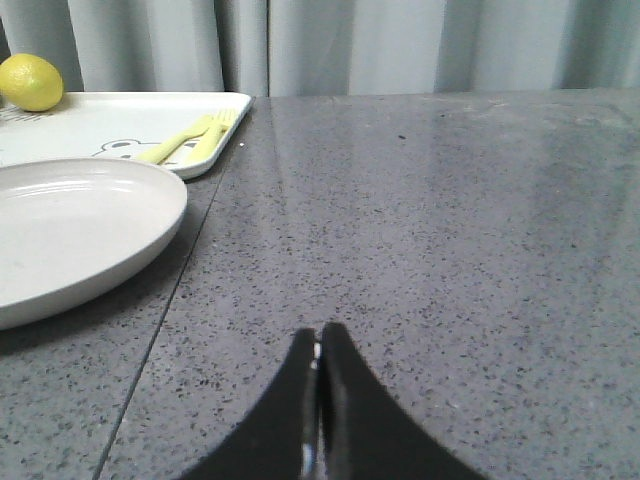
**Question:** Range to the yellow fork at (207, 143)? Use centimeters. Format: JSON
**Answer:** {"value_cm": 45.8}

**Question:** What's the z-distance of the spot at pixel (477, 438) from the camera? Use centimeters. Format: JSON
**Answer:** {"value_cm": 18.4}

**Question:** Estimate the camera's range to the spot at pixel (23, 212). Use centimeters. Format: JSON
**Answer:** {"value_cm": 34.9}

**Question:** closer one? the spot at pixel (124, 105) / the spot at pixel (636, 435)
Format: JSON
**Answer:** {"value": "spot at pixel (636, 435)"}

